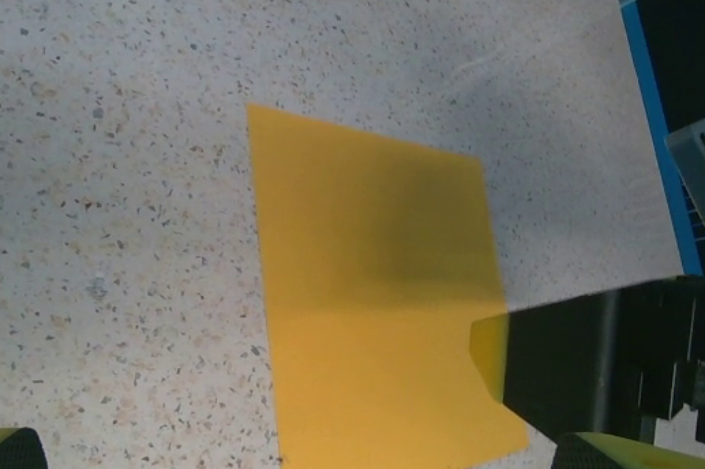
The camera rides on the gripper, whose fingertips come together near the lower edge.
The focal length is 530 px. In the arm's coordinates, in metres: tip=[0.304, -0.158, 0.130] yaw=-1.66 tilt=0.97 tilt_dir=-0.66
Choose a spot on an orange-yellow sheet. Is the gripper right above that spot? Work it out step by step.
Orange-yellow sheet: pixel (381, 266)
Where the gripper would land: (85, 439)
Offset right in the image: about 0.150 m
Offset up in the image: about 0.090 m
Image right, in the arm's axes = (cos(yaw), sin(yaw)) = (cos(-1.66), sin(-1.66)) = (-0.089, -0.996)
Image up, in the arm's axes = (-sin(yaw), cos(yaw)) = (0.996, -0.089)
Move = offset right * image right + offset up * image up = 0.150 * (-0.089, -0.996) + 0.090 * (0.996, -0.089) = (0.076, -0.157) m
New position = tip + move = (0.304, -0.158) + (0.076, -0.157) = (0.380, -0.315) m
Length of the move = sqrt(0.076^2 + (-0.157)^2) = 0.174 m
Lined up (within 0.02 m)? 0.174 >= 0.02, so no
